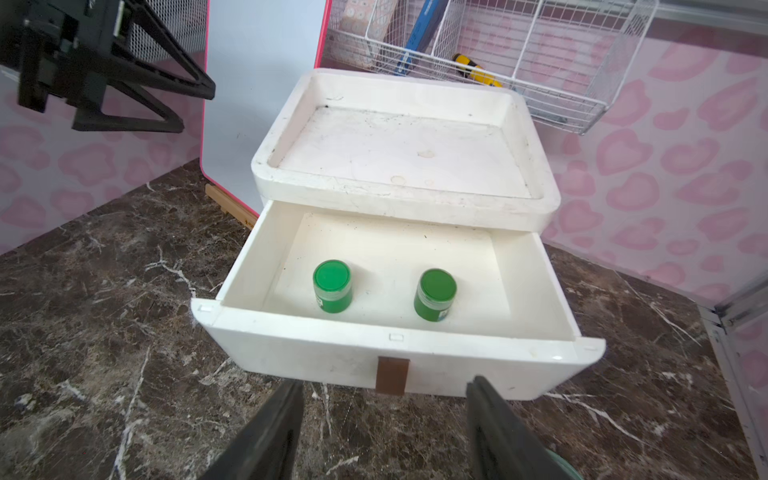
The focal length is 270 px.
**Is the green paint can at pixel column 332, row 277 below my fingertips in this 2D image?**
No

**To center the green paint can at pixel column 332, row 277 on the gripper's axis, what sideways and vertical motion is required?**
Left by 1.7 inches, down by 1.6 inches

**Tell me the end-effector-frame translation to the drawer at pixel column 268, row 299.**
Left by 4.1 inches, down by 2.5 inches, forward by 5.2 inches

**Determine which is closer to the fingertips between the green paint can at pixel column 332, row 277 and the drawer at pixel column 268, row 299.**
The green paint can

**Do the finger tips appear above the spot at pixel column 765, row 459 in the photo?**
Yes

